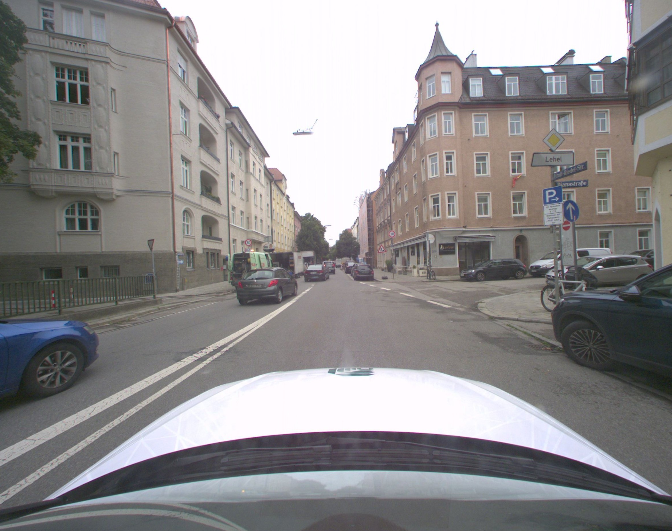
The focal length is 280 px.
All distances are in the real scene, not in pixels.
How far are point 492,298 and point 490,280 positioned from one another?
312 inches

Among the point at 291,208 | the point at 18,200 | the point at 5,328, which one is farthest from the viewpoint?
the point at 291,208

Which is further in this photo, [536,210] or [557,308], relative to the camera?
[536,210]

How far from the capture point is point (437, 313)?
7.97m

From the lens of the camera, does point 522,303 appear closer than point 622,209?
Yes

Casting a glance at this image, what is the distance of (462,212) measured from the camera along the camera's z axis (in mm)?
22340

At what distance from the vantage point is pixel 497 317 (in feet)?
23.9

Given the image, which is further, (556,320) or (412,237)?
(412,237)

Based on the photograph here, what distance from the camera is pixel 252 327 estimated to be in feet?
23.3

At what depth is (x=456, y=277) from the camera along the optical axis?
68.3 ft

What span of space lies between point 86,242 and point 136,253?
2682 millimetres

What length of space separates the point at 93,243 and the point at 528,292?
947 inches

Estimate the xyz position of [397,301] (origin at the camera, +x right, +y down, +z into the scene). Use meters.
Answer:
(2.44, 1.38, 10.73)

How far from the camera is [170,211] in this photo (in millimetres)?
19253

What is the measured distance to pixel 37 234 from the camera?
17143 mm

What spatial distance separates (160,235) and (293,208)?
55.9 meters

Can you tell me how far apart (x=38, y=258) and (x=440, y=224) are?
26764mm

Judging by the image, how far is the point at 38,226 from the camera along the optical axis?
56.2ft

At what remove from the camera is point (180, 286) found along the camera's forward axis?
20086 millimetres

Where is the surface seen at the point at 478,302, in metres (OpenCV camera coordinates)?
(5.27, 1.33, 10.02)

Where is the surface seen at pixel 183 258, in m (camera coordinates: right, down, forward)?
(-10.89, -0.48, 20.46)

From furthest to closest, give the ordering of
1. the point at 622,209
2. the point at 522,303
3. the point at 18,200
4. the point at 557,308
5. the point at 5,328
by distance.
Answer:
the point at 622,209
the point at 18,200
the point at 522,303
the point at 557,308
the point at 5,328

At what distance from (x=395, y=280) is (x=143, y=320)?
17.1m
